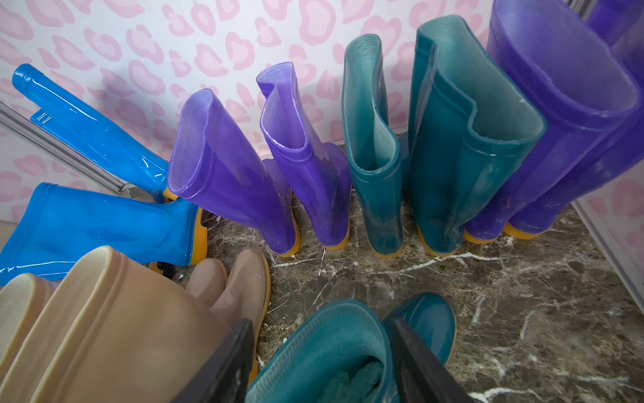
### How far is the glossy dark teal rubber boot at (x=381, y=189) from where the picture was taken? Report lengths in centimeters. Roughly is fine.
Depth: 18 centimeters.

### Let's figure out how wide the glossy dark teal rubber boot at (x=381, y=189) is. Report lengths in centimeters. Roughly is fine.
About 4 centimeters, judging by the image.

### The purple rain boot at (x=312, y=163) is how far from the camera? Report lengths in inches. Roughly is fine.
I'd say 8 inches.

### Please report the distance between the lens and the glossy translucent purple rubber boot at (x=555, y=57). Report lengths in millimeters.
Looks like 166 millimeters.

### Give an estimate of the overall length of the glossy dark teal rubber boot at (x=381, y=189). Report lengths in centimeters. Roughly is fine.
around 28 centimeters

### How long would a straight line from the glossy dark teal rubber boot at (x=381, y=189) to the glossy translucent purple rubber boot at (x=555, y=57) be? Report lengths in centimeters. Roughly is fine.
I get 15 centimeters.

